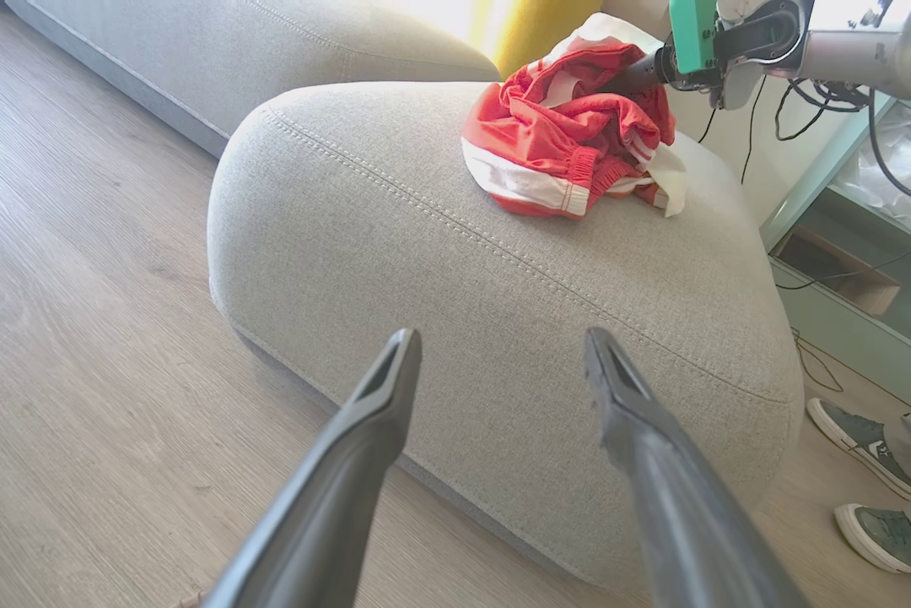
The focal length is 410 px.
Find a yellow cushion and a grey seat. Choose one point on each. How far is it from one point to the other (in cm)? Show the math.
Yellow cushion: pixel (533, 30), depth ≈ 92.4 cm
Grey seat: pixel (483, 279), depth ≈ 29.6 cm
Offset in the image plane ≈ 58.4 cm
Depth offset = 92.4 - 29.6 = 62.8 cm
Distance = sqrt(offset in the image plane^2 + depth offset^2) = sqrt(58.4^2 + 62.8^2) = 85.8 cm
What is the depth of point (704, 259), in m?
0.35
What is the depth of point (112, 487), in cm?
34.8
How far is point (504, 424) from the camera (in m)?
0.32
